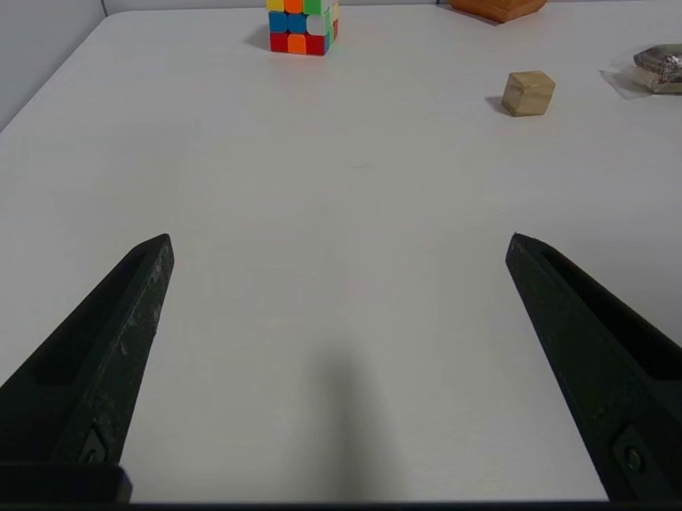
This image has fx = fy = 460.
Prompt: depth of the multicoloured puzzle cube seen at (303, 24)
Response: approximately 451mm

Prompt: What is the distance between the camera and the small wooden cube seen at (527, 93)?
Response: approximately 355mm

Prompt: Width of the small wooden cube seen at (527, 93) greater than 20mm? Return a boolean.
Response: true

